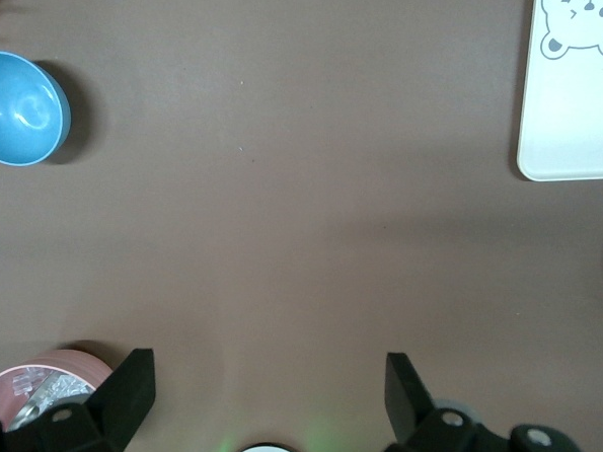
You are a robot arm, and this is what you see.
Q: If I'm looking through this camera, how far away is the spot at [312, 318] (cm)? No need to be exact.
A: 61cm.
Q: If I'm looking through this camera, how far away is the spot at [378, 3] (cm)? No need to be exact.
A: 49cm.
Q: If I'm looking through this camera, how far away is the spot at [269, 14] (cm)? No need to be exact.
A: 49cm.
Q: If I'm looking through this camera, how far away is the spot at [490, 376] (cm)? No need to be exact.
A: 63cm.
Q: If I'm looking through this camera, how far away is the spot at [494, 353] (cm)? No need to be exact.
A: 62cm.
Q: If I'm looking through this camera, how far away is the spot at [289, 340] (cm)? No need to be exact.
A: 62cm.
